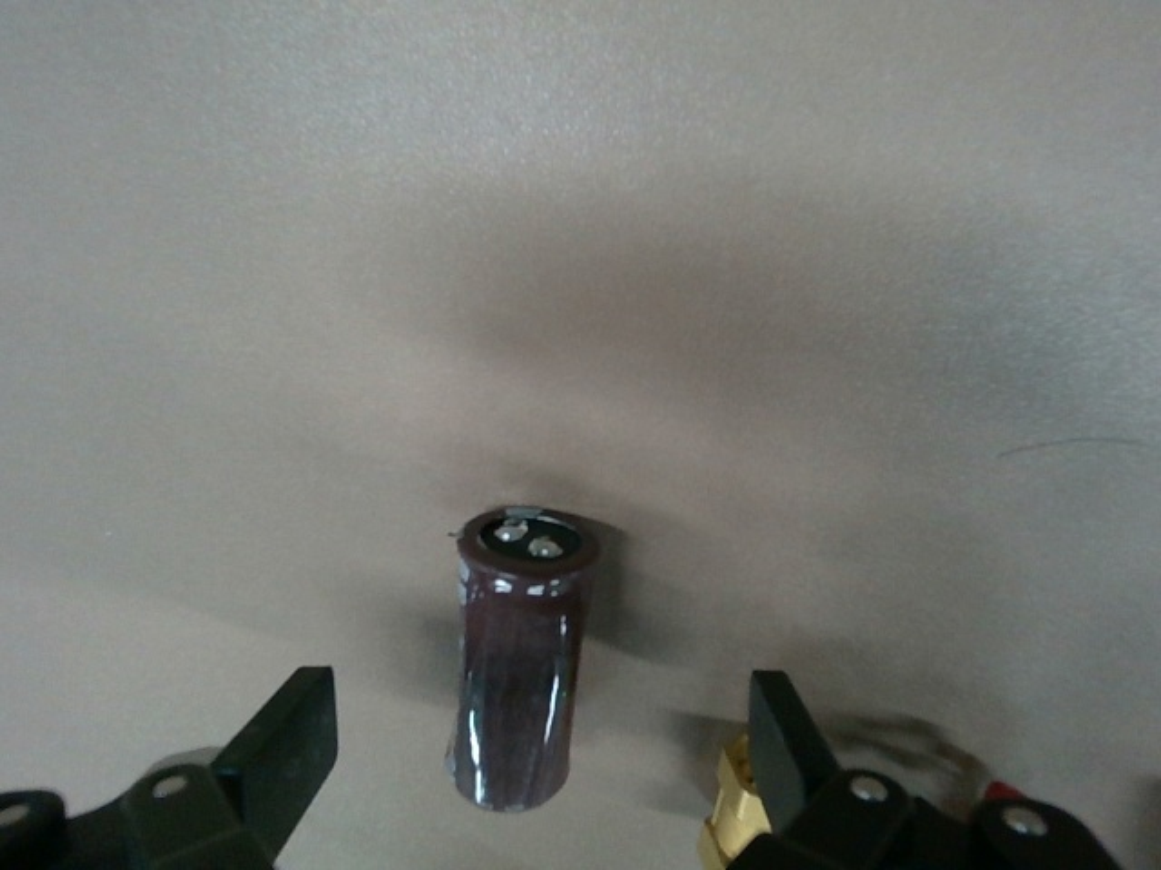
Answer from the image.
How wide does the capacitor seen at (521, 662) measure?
0.025 m.
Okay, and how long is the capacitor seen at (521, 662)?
0.068 m.
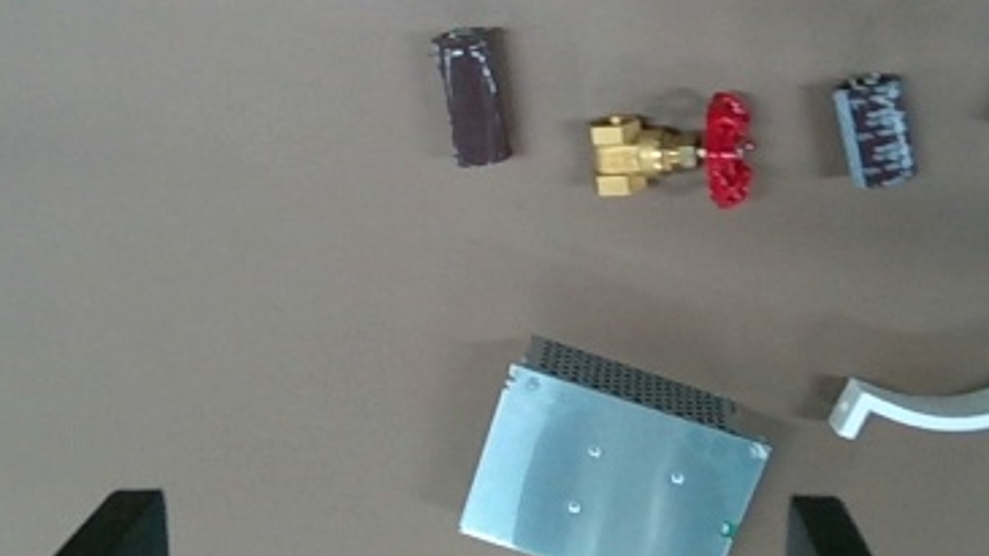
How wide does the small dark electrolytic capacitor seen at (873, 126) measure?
0.030 m.
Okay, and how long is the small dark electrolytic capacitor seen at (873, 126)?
0.051 m.
